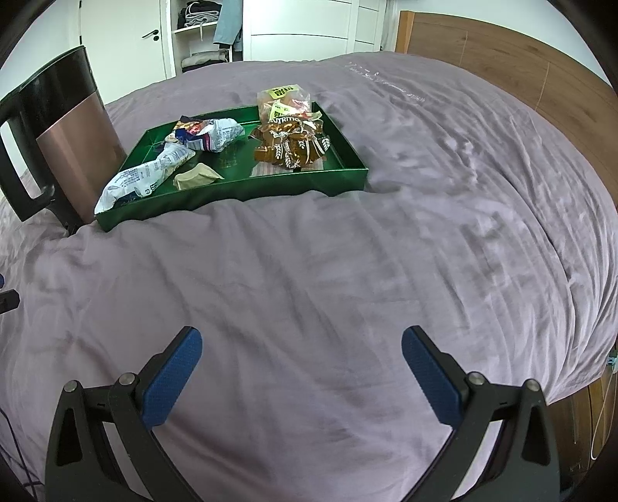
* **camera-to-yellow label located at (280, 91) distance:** 11 in
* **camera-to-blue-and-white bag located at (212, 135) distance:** 10 in
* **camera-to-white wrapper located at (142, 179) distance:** 8 in
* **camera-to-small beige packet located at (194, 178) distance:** 9 in
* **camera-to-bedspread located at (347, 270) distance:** 6 in
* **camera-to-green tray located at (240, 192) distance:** 8 in
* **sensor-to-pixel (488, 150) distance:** 11 in
